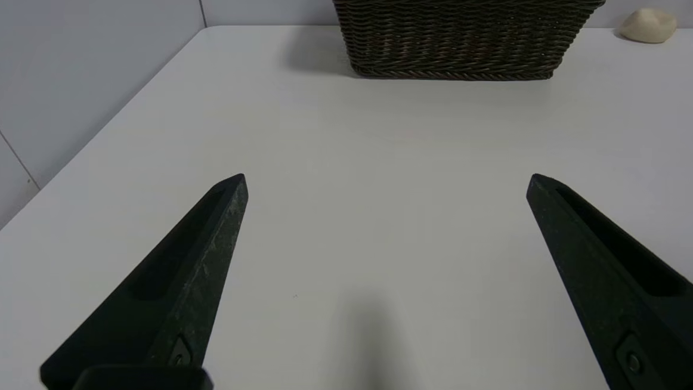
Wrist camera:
Depth to the spot at 473,115, please. Answer: Around 15.3 inches.
At what distance from the camera does the spot at 55,39 appear? Answer: Around 13.3 inches.
How far is the spot at 237,116 from where the picture was taken? Answer: Around 15.6 inches.
